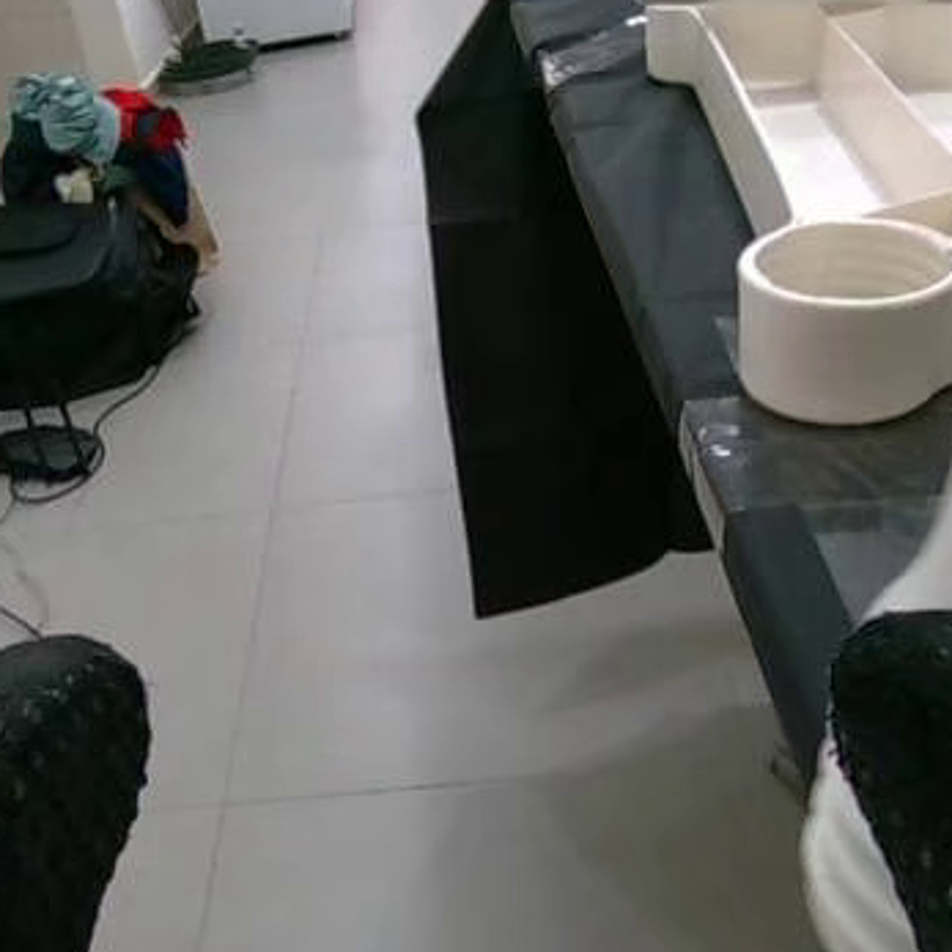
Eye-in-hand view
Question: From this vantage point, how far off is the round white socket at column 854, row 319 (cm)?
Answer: 33.9 centimeters

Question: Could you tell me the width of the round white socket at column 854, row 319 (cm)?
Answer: 6.3 centimeters

